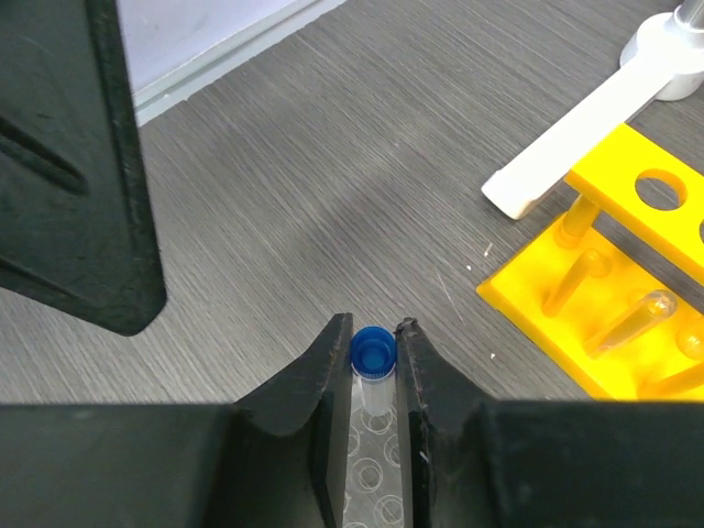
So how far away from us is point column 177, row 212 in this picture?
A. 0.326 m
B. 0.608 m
A.
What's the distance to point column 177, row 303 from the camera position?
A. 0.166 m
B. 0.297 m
B.
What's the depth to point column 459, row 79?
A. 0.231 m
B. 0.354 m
B.
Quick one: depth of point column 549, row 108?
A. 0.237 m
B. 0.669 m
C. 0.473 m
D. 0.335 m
D.
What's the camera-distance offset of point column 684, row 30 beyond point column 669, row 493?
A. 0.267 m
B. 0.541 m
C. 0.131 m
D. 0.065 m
A.
